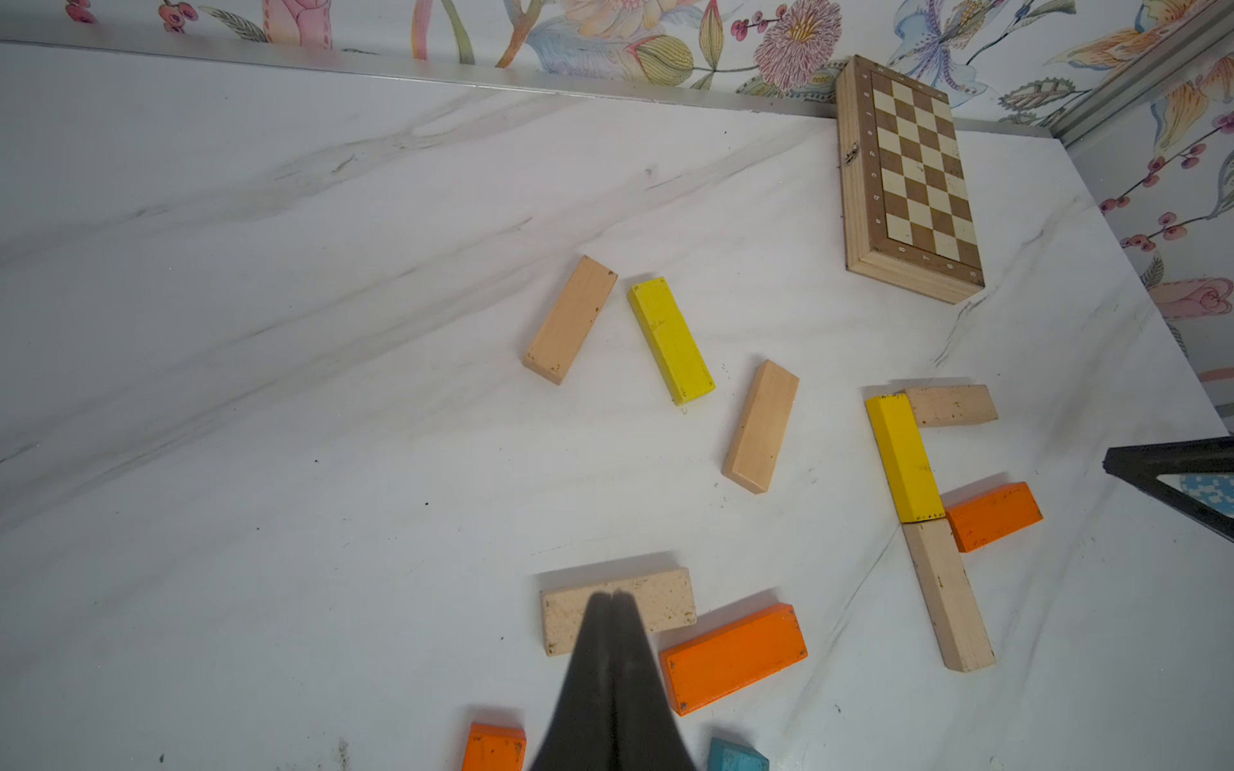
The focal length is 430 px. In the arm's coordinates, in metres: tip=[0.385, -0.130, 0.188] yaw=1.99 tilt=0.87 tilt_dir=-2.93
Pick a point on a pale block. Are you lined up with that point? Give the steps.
Pale block: pixel (668, 598)
Where the gripper would land if it went straight down: (541, 583)
Gap right in the image ≈ 0.073 m
Gap up in the image ≈ -0.008 m
Image right, in the arm's axes = (cos(yaw), sin(yaw)) = (cos(1.99), sin(1.99)) = (-0.407, 0.913)
Image up, in the arm's axes = (-sin(yaw), cos(yaw)) = (-0.913, -0.407)
Move = gap right × image right + gap up × image up = 0.073 × (-0.407, 0.913) + (-0.008) × (-0.913, -0.407) = (-0.022, 0.070) m
Target = tip + move = (0.385, -0.130) + (-0.022, 0.070) = (0.363, -0.060) m
Length of the move = √((-0.022)² + 0.070²) = 0.073 m
Lined up (within 0.02 m)? 0.073 ≥ 0.02, so no
